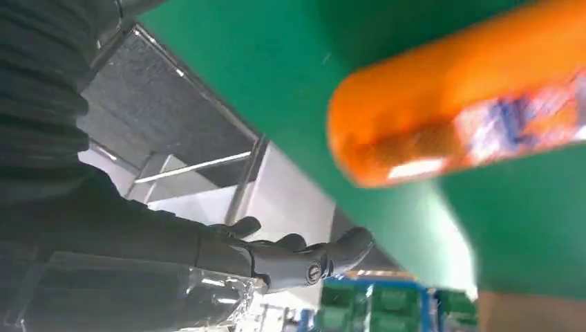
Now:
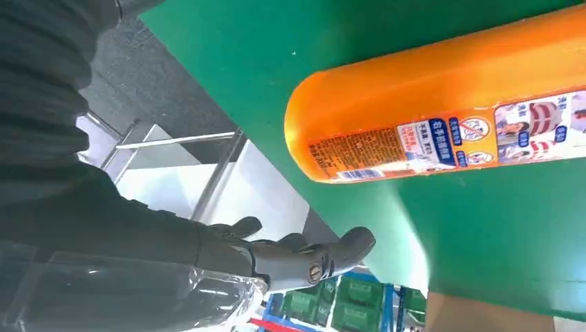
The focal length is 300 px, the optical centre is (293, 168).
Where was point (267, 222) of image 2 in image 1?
hidden
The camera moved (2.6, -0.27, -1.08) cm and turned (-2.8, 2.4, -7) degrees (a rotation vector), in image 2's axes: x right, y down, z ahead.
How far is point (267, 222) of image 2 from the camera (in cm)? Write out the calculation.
Same point in image 1: hidden, so can't triangulate
Depth ~ 133.0 cm
